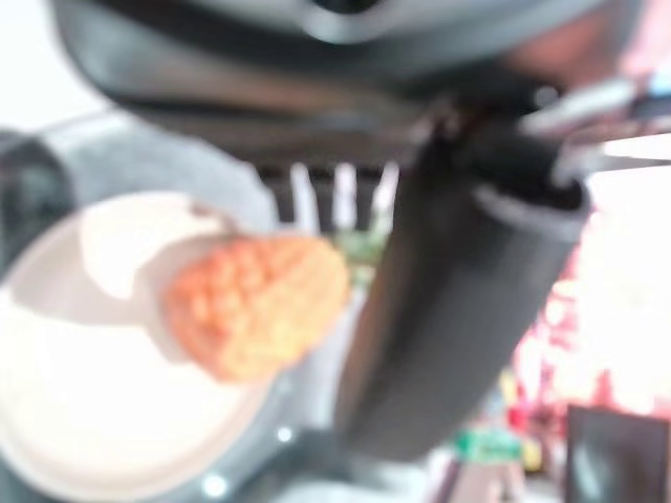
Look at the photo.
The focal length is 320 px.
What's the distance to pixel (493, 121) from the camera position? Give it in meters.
0.050m
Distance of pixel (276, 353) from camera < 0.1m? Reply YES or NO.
NO
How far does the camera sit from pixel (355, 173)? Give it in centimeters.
12.3cm
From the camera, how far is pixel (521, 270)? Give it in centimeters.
4.9cm
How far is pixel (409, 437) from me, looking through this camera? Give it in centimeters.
7.7cm
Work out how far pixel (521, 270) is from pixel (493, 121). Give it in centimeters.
2.4cm
